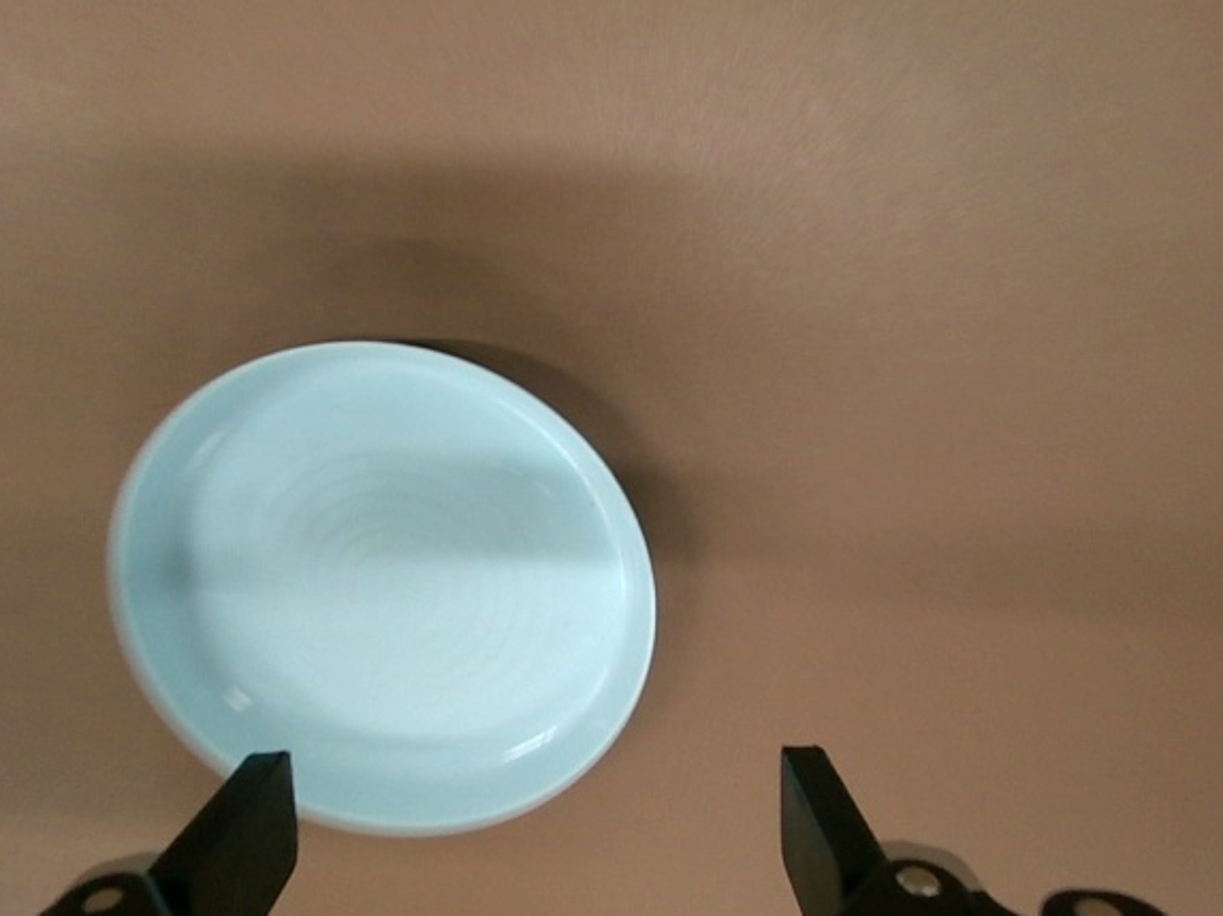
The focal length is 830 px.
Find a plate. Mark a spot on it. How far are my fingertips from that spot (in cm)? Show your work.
Where the fingertips would meet: pixel (537, 763), depth: about 16.4 cm
Plate: pixel (380, 586), depth: about 28.8 cm
Ahead = object depth - fingertip depth = 28.8 - 16.4 = 12.4 cm
Right of the fingertips: about -6.3 cm
Down from the fingertips: about -1.7 cm
Total distance = sqrt(ahead^2 + right^2 + down^2) = sqrt(12.4^2 + (-6.3)^2 + (-1.7)^2) = 14.0 cm
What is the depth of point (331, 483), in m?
0.28
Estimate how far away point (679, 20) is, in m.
0.23
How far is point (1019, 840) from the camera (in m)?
0.31
